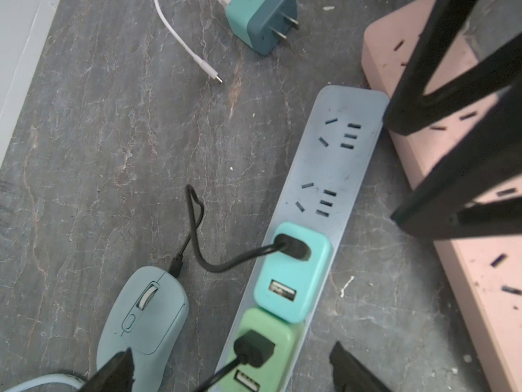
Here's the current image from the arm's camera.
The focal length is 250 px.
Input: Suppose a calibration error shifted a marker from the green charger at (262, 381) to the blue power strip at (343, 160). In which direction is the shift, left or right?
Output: right
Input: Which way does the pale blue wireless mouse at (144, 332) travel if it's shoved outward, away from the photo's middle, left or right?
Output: left
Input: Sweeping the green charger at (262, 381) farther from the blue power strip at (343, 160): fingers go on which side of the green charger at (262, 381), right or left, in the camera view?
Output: right
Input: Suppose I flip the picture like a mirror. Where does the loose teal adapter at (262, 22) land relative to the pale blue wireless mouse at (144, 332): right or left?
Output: left
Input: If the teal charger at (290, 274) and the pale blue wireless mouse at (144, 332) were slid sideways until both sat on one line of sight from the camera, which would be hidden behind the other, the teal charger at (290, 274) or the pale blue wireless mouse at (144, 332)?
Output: the pale blue wireless mouse
